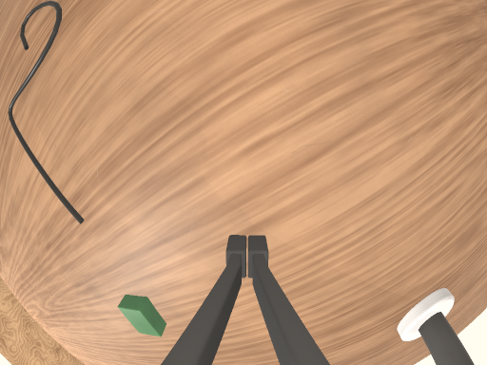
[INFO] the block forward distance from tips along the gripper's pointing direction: 14 millimeters.
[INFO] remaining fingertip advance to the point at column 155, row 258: 25 millimeters.
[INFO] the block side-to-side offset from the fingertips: Left 97 millimeters.
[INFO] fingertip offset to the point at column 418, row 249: Right 153 millimeters, then down 24 millimeters, then forward 14 millimeters.
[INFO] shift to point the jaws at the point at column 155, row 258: Left 73 millimeters, then down 28 millimeters.
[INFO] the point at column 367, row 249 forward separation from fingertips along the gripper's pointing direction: 16 millimeters.
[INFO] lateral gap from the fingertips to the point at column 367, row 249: Right 92 millimeters.
